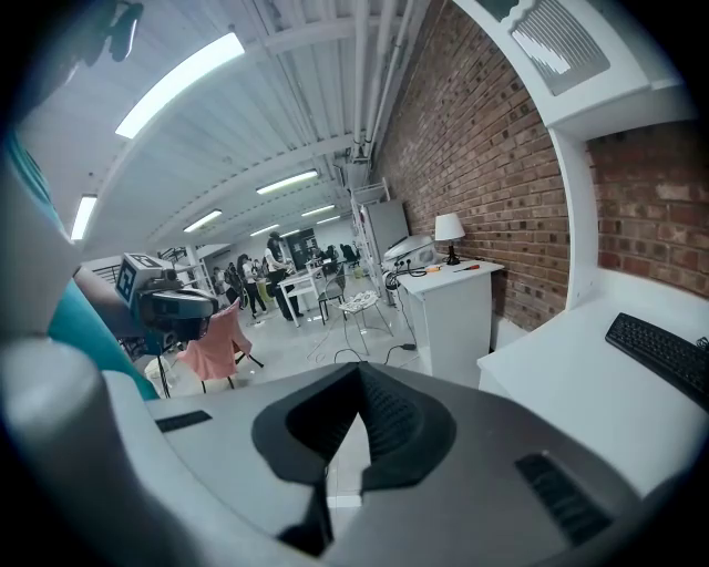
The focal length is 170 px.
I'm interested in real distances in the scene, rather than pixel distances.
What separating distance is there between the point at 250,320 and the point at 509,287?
14.887 feet

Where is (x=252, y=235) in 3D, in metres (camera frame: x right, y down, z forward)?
(-2.933, -1.350, 4.091)

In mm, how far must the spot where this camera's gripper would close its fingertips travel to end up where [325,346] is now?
1989

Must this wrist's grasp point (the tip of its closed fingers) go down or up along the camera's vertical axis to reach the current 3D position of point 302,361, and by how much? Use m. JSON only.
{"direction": "down", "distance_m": 0.810}

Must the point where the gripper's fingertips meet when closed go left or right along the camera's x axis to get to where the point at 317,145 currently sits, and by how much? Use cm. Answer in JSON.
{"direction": "left", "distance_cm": 69.5}

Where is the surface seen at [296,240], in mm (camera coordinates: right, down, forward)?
(-1709, -1194, 4386)

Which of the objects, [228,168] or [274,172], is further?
[274,172]

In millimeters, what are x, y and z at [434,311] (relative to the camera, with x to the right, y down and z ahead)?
(424, 153, 887)

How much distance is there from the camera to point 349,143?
238.4 cm

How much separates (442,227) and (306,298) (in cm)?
296.8

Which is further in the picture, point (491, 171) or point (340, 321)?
point (340, 321)

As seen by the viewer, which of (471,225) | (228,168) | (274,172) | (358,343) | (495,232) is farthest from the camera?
(274,172)

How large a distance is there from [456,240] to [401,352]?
43.64 inches

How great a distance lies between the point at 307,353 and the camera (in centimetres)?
186.3

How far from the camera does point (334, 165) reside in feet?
10.01

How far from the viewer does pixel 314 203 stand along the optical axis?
4222 mm

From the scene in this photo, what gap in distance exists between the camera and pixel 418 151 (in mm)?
1352

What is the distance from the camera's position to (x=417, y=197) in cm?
176.9

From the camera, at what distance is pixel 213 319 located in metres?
1.14

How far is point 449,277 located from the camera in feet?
2.96

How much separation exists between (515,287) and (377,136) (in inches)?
114.66

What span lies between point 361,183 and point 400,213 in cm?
255.9

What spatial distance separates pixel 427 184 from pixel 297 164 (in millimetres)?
2579

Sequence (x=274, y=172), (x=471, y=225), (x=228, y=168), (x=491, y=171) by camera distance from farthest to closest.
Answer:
(x=274, y=172) → (x=228, y=168) → (x=471, y=225) → (x=491, y=171)

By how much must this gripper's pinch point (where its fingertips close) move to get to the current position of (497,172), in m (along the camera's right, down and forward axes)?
(0.757, -0.659, 0.545)

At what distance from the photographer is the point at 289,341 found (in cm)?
226.5

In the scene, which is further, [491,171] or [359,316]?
[359,316]
